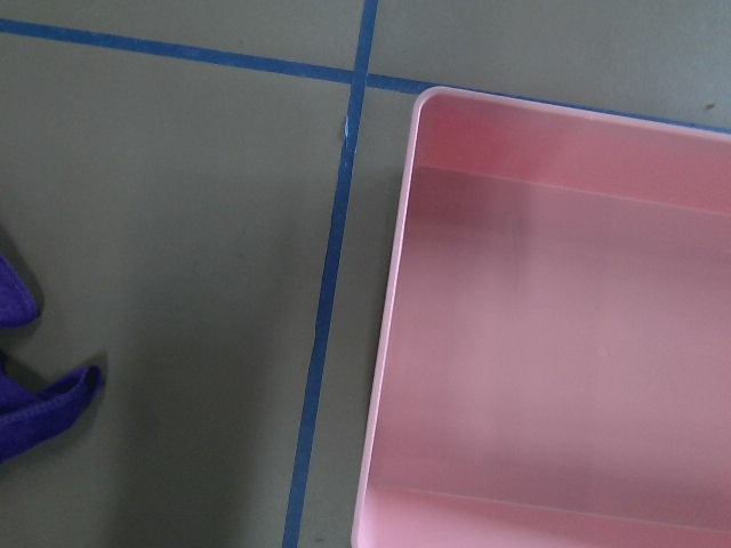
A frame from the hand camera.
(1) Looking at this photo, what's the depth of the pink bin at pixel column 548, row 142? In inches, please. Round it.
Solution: 12 in
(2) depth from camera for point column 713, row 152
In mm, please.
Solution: 299 mm
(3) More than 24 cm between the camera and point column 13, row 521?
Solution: yes
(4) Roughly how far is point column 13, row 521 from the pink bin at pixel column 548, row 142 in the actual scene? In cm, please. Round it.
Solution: 42 cm
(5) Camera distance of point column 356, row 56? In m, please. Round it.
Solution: 0.38 m
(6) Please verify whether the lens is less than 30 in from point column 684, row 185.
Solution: yes
